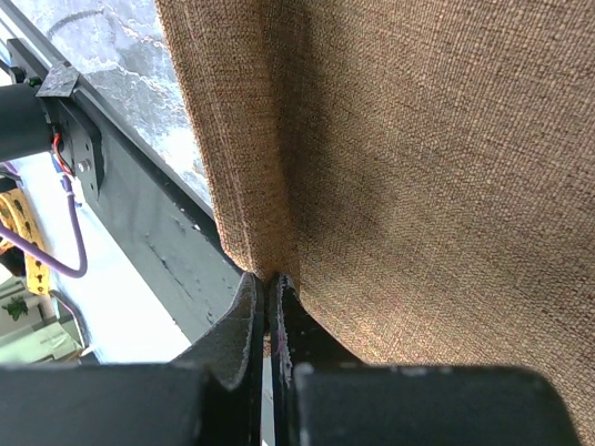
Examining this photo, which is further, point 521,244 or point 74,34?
point 74,34

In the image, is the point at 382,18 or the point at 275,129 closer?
the point at 382,18

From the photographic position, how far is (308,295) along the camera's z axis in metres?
0.20

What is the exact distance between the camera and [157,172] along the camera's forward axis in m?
0.29

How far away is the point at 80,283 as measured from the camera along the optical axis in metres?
0.59

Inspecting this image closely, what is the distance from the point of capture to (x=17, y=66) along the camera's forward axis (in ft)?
1.35

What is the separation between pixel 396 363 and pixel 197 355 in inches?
4.68

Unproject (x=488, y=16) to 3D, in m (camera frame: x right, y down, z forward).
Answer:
(0.045, -0.049, 0.104)

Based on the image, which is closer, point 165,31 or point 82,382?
point 82,382

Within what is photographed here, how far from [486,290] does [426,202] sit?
31 millimetres

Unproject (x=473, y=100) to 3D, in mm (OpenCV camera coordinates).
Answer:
(45, -32, 114)

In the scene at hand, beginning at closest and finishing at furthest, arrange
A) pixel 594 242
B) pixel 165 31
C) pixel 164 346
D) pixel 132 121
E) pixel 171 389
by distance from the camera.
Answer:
pixel 171 389 < pixel 594 242 < pixel 165 31 < pixel 132 121 < pixel 164 346

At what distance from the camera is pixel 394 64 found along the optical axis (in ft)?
0.41

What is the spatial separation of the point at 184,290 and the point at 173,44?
0.678ft

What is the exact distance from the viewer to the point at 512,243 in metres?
0.12

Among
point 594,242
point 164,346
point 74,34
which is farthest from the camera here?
point 164,346

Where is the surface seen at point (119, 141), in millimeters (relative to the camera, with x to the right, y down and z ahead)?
(-129, -59, 307)

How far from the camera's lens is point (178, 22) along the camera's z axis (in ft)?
0.41

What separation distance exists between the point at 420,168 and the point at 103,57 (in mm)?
239

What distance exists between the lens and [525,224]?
116mm

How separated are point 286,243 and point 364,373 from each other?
117 millimetres

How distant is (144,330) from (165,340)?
54mm

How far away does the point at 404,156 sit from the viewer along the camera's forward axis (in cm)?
13.6
